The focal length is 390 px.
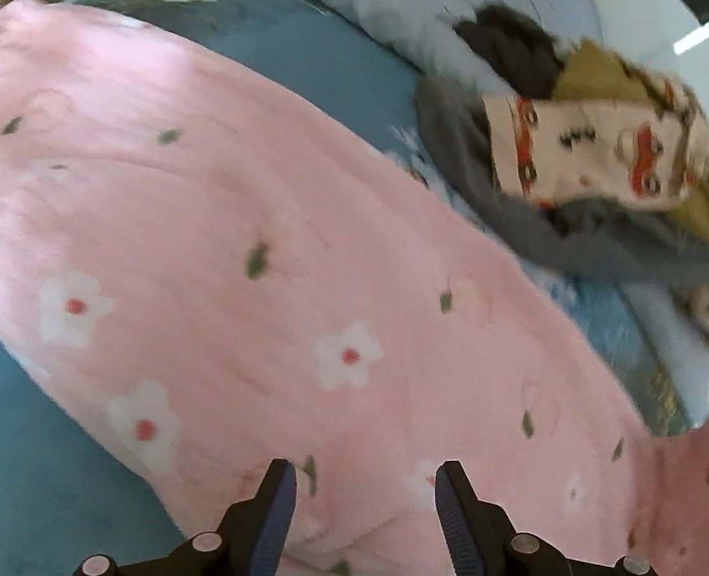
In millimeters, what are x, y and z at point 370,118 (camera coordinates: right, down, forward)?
(13, -152, 320)

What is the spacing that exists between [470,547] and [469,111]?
1.137 ft

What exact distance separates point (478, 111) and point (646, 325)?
0.324 metres

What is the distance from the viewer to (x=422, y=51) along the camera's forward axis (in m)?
0.370

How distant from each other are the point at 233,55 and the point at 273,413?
1.008 ft

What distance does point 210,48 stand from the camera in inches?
11.15

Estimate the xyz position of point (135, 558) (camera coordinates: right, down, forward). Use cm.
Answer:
(-10.4, 11.8, 12.4)

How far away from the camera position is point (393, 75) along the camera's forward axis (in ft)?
1.206

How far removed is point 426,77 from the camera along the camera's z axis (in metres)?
0.338

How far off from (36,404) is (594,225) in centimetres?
44.7

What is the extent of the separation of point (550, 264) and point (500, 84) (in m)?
0.213

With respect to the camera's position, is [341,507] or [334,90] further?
[334,90]

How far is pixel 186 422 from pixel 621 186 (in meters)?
0.420

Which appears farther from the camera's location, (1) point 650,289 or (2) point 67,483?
(1) point 650,289

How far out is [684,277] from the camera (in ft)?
1.032

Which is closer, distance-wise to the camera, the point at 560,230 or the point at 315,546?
the point at 315,546

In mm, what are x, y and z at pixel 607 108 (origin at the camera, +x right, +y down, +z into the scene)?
(258, -205, 313)

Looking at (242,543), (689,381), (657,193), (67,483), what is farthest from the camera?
(689,381)

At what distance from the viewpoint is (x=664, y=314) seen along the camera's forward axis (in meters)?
0.362

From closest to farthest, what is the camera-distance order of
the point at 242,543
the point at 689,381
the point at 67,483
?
the point at 242,543, the point at 67,483, the point at 689,381

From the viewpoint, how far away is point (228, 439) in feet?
0.472

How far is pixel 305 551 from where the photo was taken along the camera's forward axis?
13.8 centimetres

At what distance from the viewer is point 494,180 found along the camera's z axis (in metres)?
0.331
